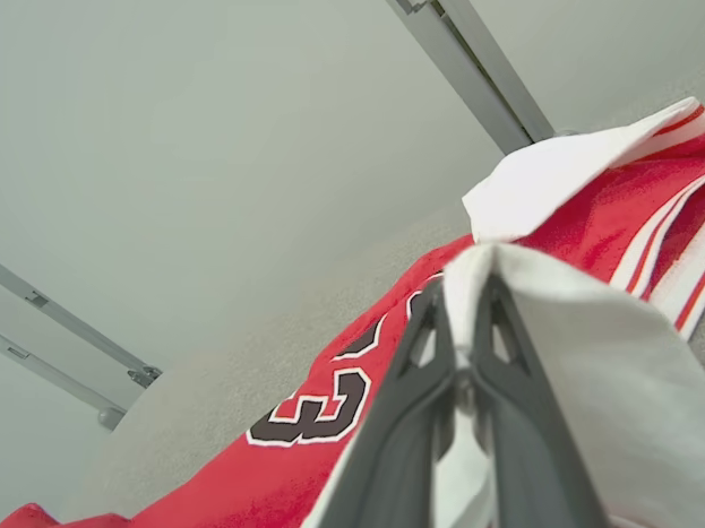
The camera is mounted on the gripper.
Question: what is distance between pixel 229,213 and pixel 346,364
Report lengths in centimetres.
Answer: Around 67.9 cm.

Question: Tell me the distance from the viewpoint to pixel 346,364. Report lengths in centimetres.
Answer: Around 31.9 cm.

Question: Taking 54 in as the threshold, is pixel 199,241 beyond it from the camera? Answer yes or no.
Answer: No.

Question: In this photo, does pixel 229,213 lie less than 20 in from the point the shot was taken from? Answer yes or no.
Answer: No.

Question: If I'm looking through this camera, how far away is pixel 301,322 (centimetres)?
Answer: Around 49.8 cm.

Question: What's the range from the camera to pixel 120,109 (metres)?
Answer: Around 0.876 m.

